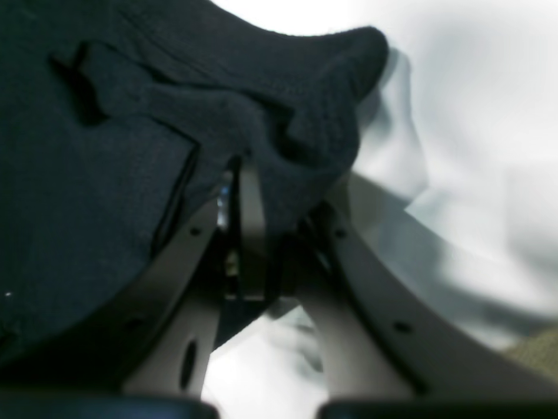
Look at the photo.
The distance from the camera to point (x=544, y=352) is 76.8 centimetres.
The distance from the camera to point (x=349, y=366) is 6.8 centimetres.
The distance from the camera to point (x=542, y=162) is 10.7 centimetres.
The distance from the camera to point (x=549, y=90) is 10.3 centimetres.
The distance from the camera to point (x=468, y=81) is 11.0 centimetres.
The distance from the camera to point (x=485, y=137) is 11.1 centimetres.
